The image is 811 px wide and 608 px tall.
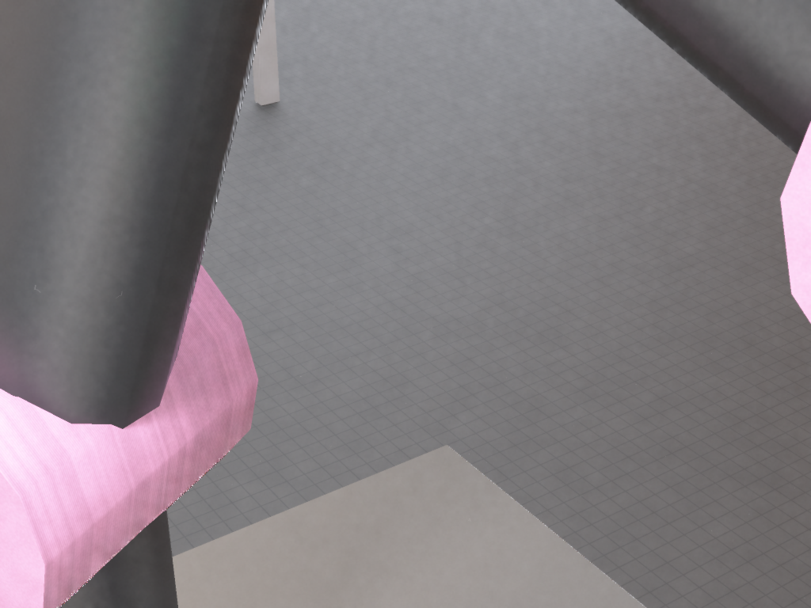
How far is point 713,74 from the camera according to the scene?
27.7 centimetres

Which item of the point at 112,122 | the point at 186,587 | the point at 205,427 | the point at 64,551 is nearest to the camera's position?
the point at 112,122

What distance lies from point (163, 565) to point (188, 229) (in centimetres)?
13.3

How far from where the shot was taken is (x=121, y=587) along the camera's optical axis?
0.41 metres

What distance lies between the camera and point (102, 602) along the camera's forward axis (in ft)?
1.33

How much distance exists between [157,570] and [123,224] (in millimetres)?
141

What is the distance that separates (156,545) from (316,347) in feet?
6.88

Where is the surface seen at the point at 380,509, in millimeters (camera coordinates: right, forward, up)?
(-12, 682, -102)

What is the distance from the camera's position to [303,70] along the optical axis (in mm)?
3794

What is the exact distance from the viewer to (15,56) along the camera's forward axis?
0.30m

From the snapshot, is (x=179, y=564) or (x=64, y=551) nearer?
(x=64, y=551)

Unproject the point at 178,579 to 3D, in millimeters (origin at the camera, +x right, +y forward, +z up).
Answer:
(-105, 638, -128)

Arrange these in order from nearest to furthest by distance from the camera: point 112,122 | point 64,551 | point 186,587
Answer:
1. point 112,122
2. point 64,551
3. point 186,587

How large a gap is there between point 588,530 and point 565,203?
113.5cm

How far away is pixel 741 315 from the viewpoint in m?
2.60

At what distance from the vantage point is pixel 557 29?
13.398 feet

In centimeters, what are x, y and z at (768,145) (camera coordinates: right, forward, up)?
(87.4, 331.3, 38.2)

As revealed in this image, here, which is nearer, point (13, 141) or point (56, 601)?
point (13, 141)

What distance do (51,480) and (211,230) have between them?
8.564 ft

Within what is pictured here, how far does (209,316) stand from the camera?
41.1cm

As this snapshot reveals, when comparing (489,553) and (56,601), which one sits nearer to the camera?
(56,601)

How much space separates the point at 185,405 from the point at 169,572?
0.07 m

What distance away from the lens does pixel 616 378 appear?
2414mm
